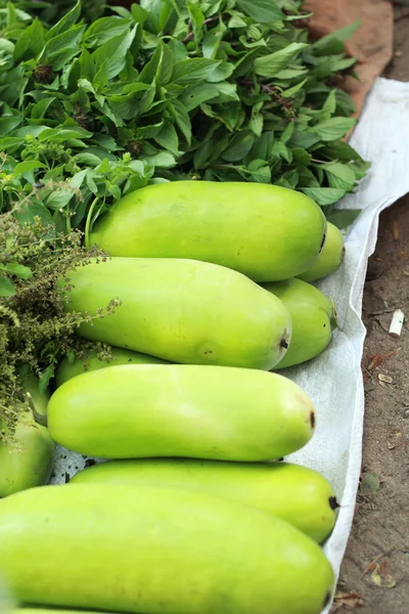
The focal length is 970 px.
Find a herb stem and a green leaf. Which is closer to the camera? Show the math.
Herb stem: at (89, 222), depth ≈ 97.5 cm
Green leaf: at (277, 59), depth ≈ 117.2 cm
Comparison: 97.5 < 117.2
Answer: herb stem
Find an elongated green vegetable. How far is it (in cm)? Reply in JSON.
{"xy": [181, 413], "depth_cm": 82.0}
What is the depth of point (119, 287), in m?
0.913
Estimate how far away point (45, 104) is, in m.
1.041
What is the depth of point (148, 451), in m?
0.839
